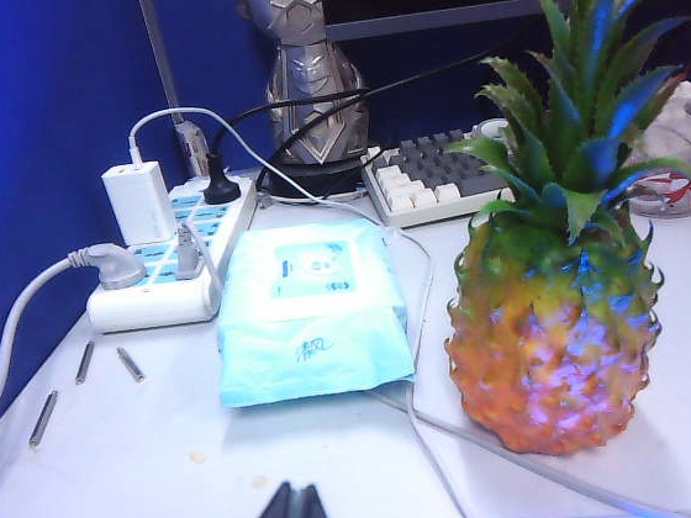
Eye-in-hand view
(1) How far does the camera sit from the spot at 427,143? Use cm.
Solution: Around 62.6 cm
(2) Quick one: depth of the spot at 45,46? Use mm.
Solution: Around 476 mm
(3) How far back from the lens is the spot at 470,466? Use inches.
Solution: Around 11.5 in
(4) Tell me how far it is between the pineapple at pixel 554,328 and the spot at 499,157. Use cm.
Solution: Around 7.6 cm
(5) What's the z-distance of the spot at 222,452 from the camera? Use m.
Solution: Around 0.328 m
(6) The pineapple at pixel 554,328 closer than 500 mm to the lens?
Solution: Yes
